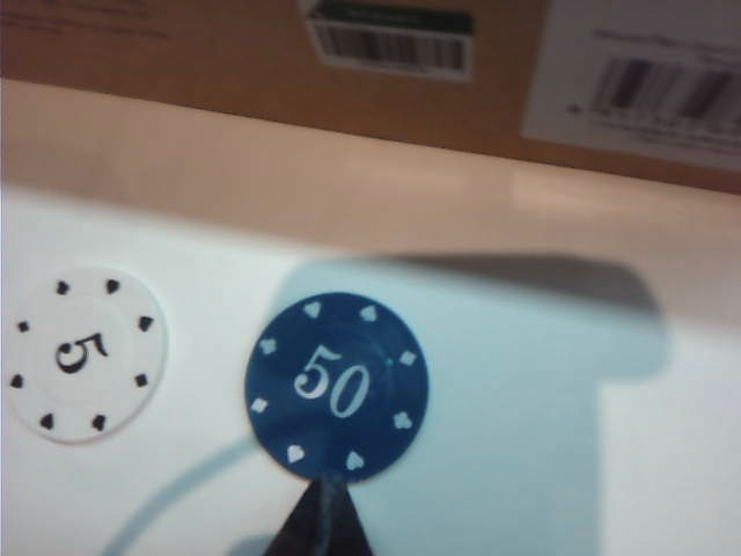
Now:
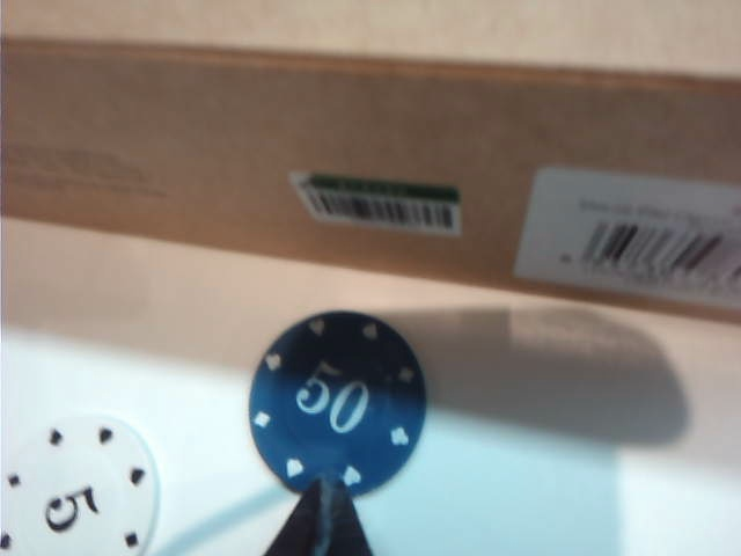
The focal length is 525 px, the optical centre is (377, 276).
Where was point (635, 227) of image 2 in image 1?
[645, 64]
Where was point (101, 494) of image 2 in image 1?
[109, 339]
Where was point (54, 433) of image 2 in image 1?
[62, 285]
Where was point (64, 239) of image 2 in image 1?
[63, 97]
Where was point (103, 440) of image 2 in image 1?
[111, 291]
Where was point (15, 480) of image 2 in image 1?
[24, 326]
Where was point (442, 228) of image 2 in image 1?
[453, 71]
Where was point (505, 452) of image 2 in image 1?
[498, 308]
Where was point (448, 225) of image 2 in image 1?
[459, 66]
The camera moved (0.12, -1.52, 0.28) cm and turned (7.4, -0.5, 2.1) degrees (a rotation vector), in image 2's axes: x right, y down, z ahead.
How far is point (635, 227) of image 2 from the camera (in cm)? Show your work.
Same point in image 1: (645, 64)
Lens distortion: small
Without the rotation = (645, 64) rotated by (-7.4, 0.5, -2.1) degrees = (633, 129)
Disparity in y = 129 - 227 = -98 px
Pixels from centre = 129 - 276 = -147 px
Depth = (focal length × move down - pixels from centre × move ahead) / disparity = (525 × (-1.52) - (-147) × 0.28) / (-98) = (-798 - (-41.16)) / (-98) = -756.84 / (-98) = 7.7 cm
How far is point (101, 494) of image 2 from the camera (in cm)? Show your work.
Same point in image 1: (109, 339)
Lens distortion: small
Without the rotation = (109, 339) rotated by (-7.4, 0.5, -2.1) degrees = (112, 419)
Disparity in y = 419 - 494 = -75 px
Pixels from centre = 419 - 276 = 143 px
Depth = (focal length × move down - pixels from centre × move ahead) / disparity = (525 × (-1.52) - 143 × 0.28) / (-75) = (-798 - 40.04) / (-75) = -838.04 / (-75) = 11.2 cm
